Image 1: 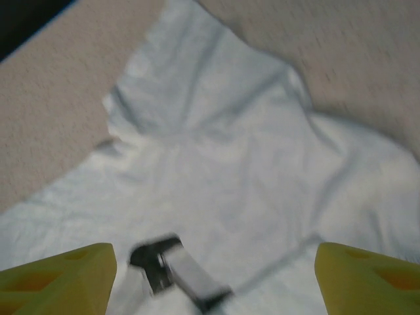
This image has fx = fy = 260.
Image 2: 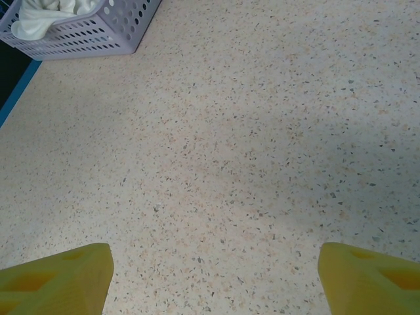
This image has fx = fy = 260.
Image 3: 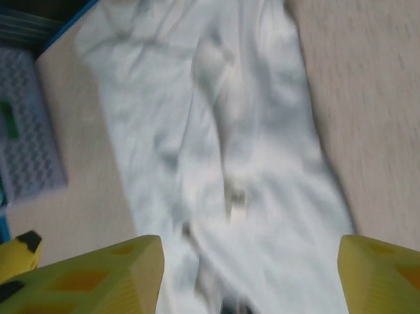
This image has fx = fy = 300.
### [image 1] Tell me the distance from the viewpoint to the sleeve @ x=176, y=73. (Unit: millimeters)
Approx. 308 mm.

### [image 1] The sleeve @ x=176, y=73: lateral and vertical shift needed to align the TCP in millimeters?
Left 44 mm / up 30 mm.

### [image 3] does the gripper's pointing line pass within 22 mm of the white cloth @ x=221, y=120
No.

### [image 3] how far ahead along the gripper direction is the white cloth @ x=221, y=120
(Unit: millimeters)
Approx. 208 mm.

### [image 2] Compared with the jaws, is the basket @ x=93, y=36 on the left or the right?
Left.

